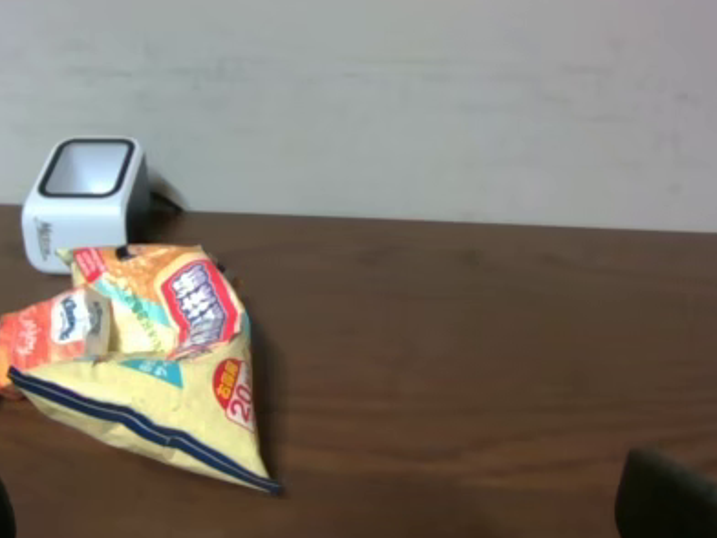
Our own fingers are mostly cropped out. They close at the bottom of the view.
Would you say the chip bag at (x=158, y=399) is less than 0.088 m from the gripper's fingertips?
No
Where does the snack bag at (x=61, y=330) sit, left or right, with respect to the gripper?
Left
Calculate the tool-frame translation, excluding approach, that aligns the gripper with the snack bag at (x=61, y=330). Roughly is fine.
Left by 0.14 m; down by 0.09 m
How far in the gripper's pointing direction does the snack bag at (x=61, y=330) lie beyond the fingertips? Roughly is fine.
Around 0.24 m
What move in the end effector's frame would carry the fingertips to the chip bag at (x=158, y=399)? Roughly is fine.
Left by 0.07 m; down by 0.09 m; forward by 0.16 m
